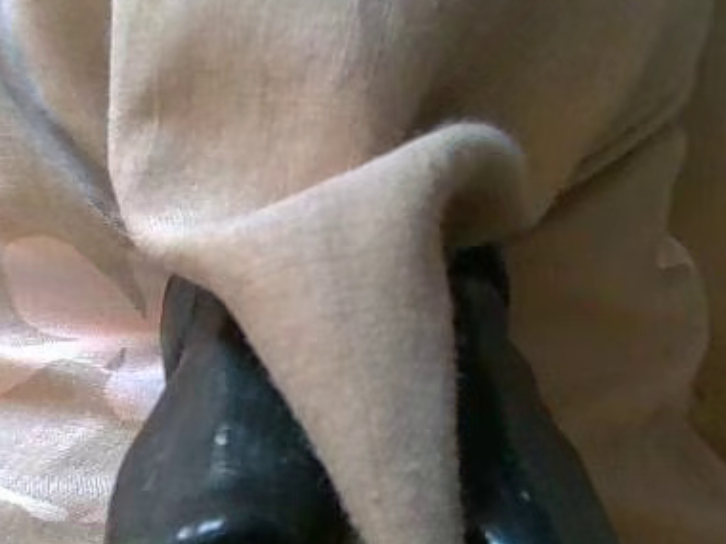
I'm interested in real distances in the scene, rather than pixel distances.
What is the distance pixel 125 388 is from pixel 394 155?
2.10 inches

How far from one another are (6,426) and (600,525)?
0.075m

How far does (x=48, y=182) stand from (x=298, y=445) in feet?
0.184

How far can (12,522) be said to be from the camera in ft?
0.298

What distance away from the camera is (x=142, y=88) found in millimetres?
69

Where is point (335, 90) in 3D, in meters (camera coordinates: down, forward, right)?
(-0.015, 0.064, -0.002)

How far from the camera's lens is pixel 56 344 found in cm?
9.8

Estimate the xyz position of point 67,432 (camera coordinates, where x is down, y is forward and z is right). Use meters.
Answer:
(0.021, 0.095, -0.038)

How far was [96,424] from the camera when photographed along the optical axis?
9.5cm

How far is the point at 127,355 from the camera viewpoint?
0.097 meters

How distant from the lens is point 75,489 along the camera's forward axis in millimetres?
91

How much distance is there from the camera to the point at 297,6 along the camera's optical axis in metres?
0.066

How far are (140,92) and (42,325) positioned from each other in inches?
1.69

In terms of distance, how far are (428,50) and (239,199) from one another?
0.020 meters

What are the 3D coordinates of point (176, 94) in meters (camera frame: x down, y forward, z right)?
(-0.016, 0.068, -0.016)

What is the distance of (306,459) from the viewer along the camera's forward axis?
5.5 cm

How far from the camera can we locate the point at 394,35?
0.066 meters
